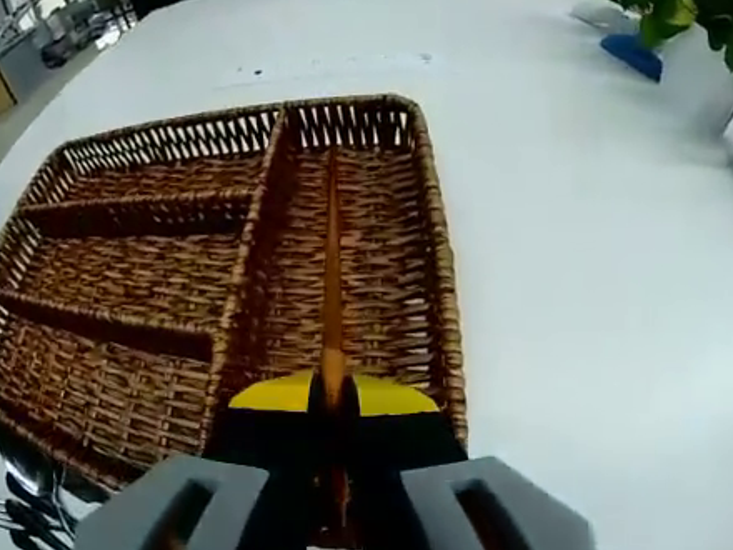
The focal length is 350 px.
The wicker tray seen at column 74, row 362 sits 177 millimetres from the camera.
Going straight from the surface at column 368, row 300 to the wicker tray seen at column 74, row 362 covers 208 millimetres.
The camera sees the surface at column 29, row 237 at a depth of 215 millimetres.
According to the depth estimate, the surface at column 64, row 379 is 170 millimetres from the camera.
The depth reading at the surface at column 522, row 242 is 227 millimetres.
